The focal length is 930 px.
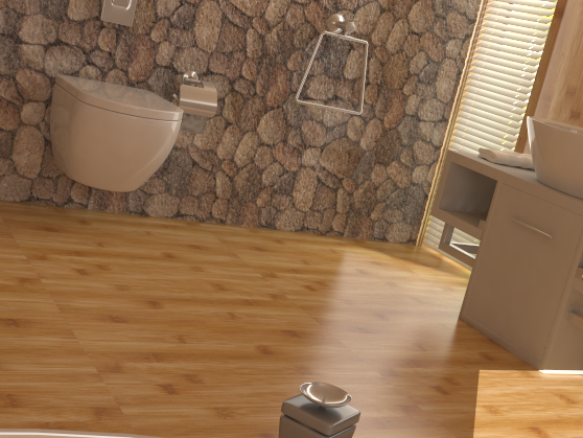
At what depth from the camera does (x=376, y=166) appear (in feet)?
13.8

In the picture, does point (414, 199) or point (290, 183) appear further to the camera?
point (414, 199)

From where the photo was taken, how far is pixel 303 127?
399 cm

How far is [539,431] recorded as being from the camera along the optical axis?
2506 millimetres

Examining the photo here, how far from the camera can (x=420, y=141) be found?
14.1 ft

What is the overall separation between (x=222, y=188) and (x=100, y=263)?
0.94m

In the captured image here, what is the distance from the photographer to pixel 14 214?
3.41 metres

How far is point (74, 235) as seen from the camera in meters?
3.32

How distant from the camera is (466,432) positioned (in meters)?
2.39

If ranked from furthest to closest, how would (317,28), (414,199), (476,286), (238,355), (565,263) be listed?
(414,199)
(317,28)
(476,286)
(565,263)
(238,355)

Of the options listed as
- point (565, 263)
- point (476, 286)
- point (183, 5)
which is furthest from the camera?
point (183, 5)

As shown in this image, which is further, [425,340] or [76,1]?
[76,1]

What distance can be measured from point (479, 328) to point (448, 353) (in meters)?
0.36

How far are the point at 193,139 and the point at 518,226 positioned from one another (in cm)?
137

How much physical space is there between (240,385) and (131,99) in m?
1.29

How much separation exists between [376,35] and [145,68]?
1034mm

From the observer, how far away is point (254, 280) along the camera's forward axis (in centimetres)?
329

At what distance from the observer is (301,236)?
13.5 feet

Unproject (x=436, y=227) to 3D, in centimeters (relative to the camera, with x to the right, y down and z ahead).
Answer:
(69, 4, 439)

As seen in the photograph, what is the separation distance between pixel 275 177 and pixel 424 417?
1.78m

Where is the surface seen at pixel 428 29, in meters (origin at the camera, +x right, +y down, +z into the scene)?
(0.61, -0.84, 4.12)

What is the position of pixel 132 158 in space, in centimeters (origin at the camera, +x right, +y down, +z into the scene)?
(-54, -21, 321)

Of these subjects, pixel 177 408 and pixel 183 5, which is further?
pixel 183 5
